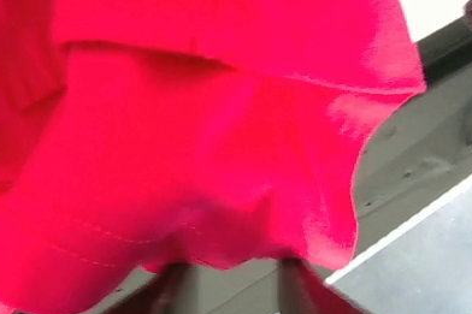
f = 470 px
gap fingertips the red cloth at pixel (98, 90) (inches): 2.7
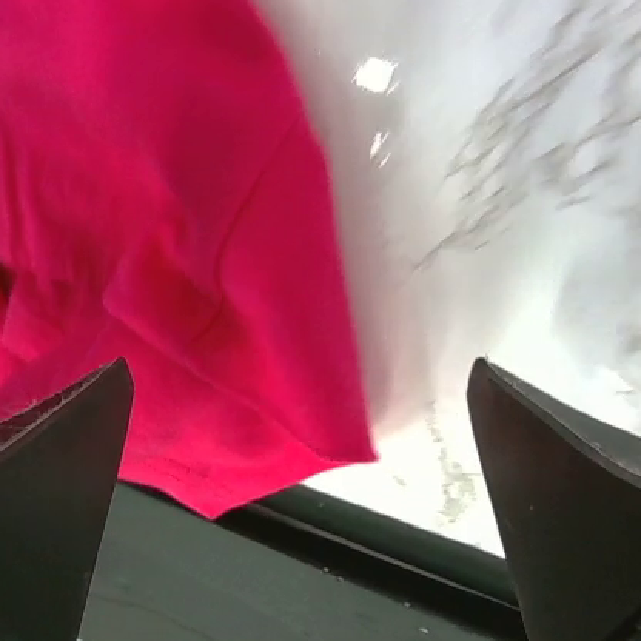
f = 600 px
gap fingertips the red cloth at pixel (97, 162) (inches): 4.5
